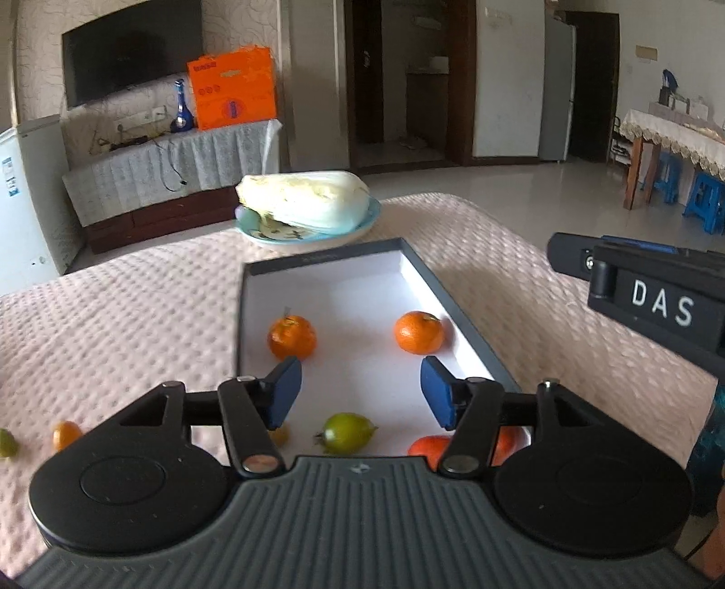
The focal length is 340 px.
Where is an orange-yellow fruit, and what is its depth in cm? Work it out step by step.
Position in the image: (419, 332)
Edges: (393, 333), (444, 333)
Size in pixels = 444 − 393 = 51 px
Real size ≈ 4.1 cm
Depth = focal length × real size / size in pixels = 340 × 4.1 / 51 = 27.3 cm
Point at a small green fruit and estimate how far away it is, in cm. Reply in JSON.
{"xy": [345, 432], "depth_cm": 19.4}
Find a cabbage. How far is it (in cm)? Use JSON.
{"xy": [331, 203], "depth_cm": 42.0}
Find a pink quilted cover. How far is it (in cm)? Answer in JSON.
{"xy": [86, 340], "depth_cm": 29.5}
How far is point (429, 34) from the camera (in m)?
2.81
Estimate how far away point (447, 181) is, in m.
2.27
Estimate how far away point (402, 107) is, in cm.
324.1
